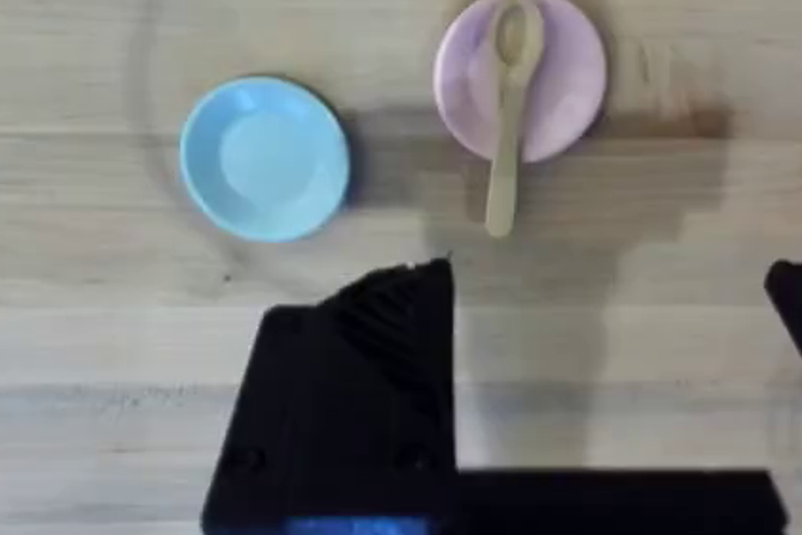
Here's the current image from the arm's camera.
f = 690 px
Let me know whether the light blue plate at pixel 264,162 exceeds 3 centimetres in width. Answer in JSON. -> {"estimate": true}
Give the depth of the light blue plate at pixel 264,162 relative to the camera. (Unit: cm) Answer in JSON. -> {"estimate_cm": 33.0}
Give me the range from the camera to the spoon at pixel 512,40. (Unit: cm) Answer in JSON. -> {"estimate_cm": 30.5}
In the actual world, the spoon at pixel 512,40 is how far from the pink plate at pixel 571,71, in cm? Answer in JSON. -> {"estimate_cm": 3.3}
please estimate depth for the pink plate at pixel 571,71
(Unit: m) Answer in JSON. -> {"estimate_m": 0.318}
